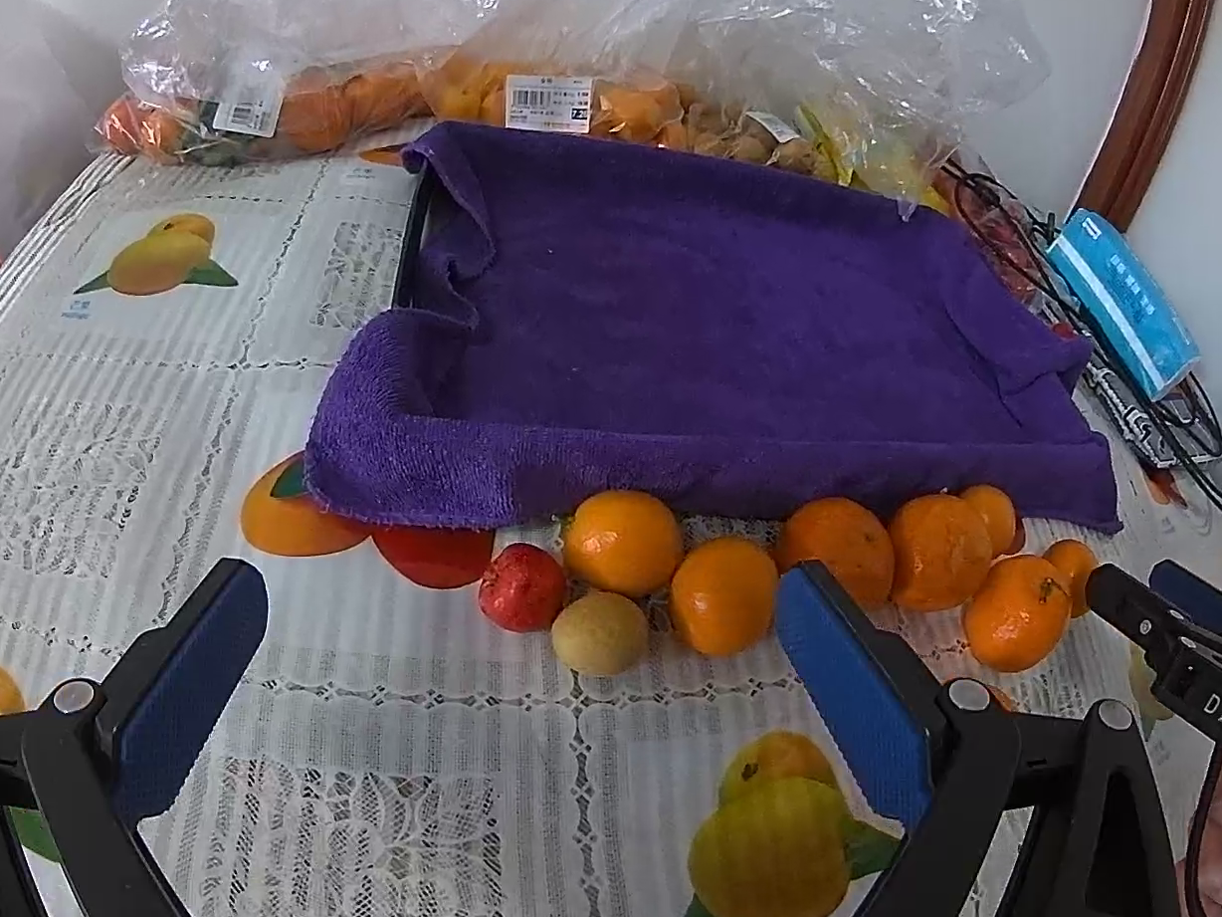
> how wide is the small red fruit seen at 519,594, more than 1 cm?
Yep.
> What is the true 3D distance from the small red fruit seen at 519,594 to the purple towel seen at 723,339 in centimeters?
15.5
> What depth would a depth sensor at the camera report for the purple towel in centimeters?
25.8
